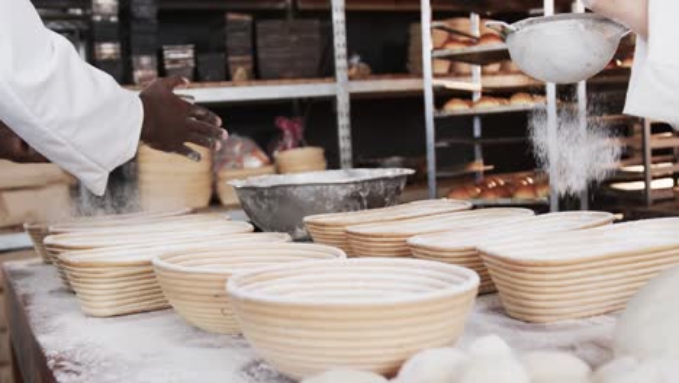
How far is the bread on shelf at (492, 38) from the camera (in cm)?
326.6
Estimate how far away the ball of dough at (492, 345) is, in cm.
68.7
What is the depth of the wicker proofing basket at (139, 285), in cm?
113.8
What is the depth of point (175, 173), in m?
2.984
